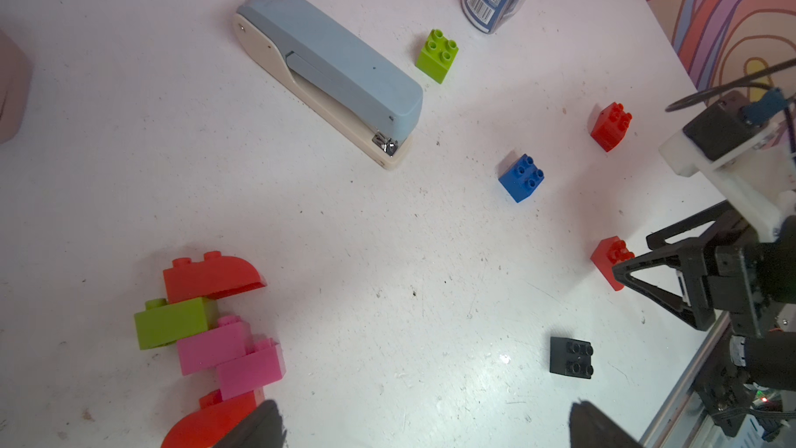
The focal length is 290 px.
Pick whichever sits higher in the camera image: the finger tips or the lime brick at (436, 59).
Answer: the lime brick at (436, 59)
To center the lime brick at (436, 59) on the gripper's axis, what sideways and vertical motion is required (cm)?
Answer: 1.5 centimeters to the right / 11.5 centimeters up
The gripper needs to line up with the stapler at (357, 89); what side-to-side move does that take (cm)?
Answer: 4.4 centimeters to the left
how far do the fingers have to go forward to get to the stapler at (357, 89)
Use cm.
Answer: 16.9 centimeters
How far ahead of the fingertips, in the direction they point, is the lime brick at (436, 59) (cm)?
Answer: 27.0 centimeters
